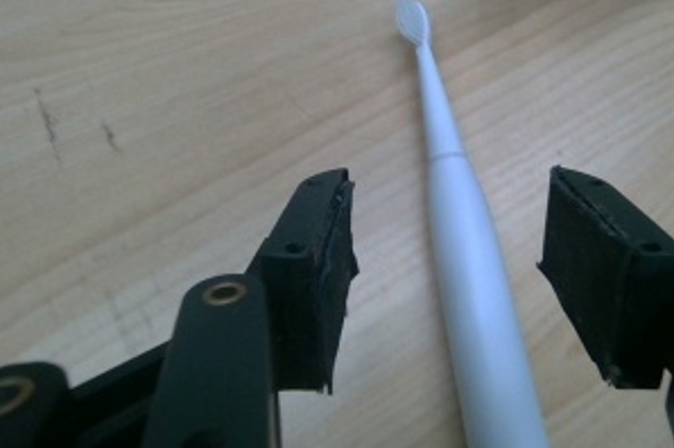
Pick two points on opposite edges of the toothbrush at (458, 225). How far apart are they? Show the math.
Actual size ≈ 2.2 cm
Opposite edges: (432, 231), (492, 219)
Apparent size = √((492 − 432)² + (231 − 219)²) = 61 px
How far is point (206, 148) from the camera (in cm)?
20.1
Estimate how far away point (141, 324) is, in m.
0.172
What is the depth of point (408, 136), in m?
0.208
